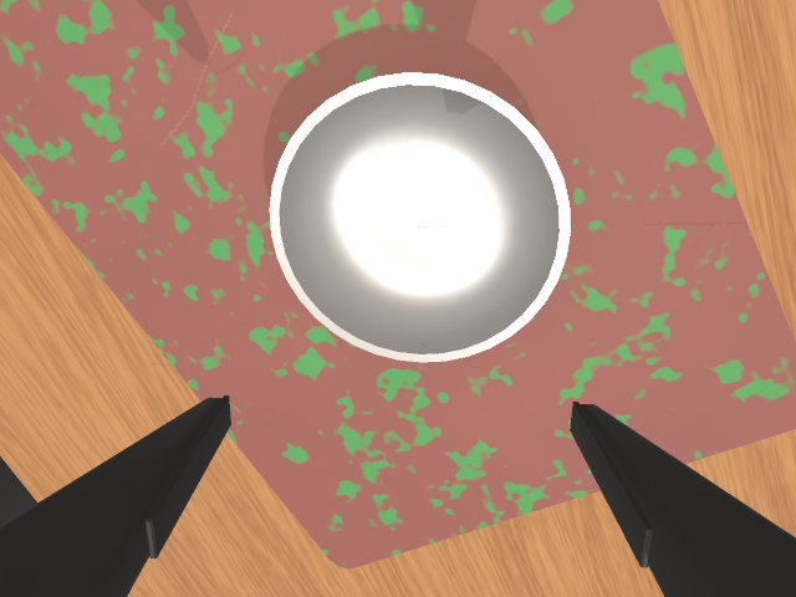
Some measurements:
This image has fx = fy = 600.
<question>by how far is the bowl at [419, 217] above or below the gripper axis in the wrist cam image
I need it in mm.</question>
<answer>up 21 mm</answer>
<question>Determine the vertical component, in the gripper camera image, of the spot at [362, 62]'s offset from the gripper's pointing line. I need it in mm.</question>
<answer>up 66 mm</answer>
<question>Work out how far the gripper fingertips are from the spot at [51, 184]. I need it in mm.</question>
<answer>167 mm</answer>
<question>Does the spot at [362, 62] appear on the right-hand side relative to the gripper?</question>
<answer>no</answer>
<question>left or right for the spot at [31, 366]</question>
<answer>left</answer>
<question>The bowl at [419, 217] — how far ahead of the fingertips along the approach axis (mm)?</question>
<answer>89 mm</answer>
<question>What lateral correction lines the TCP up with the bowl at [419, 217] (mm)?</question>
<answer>right 5 mm</answer>
